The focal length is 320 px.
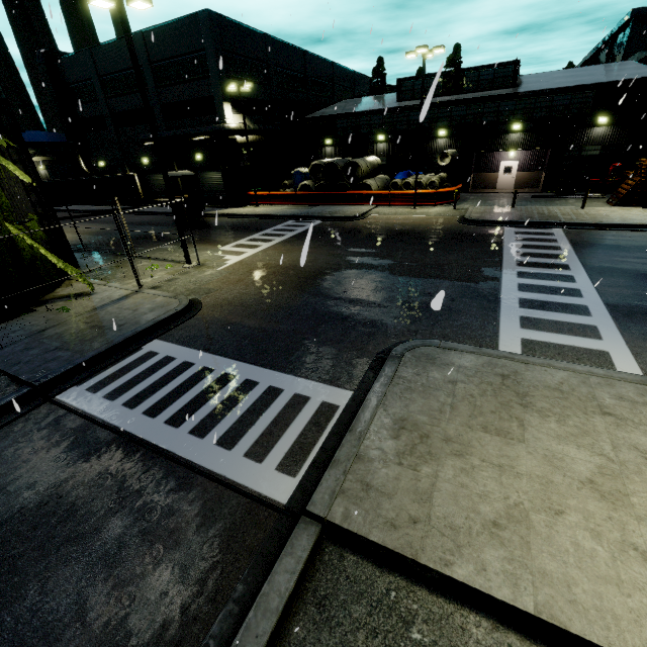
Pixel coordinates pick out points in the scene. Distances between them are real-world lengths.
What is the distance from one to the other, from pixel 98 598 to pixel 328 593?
115 inches

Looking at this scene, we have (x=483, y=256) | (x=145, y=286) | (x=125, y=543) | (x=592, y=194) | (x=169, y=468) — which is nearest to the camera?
(x=125, y=543)

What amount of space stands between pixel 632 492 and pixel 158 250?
21.6 meters

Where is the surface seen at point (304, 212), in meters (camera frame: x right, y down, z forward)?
(-1.55, -9.15, 26.75)

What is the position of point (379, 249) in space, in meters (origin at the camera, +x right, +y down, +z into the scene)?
(2.95, -3.91, 17.02)

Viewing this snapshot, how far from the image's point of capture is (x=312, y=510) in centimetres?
464

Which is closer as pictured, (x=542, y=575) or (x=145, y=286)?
(x=542, y=575)

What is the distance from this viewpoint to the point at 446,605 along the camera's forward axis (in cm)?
398

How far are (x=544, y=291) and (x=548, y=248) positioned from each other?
5735 millimetres

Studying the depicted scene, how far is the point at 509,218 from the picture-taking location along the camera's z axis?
20.1 m

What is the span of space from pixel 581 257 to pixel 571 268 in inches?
69.3

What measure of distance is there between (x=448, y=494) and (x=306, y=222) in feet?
73.0

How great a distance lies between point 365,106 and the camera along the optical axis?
34.8 metres

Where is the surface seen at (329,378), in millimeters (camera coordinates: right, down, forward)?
(133, 1316, 7727)

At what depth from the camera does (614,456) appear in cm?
512

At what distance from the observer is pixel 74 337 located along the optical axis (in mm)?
9852

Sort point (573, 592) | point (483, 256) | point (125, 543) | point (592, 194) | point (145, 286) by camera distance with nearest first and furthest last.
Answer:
point (573, 592) < point (125, 543) < point (145, 286) < point (483, 256) < point (592, 194)

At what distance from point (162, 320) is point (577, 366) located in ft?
37.4

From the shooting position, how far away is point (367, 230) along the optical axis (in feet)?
68.2

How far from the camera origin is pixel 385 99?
36.9m

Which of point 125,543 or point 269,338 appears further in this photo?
point 269,338

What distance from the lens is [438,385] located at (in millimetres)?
6855

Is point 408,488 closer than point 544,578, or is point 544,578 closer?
point 544,578
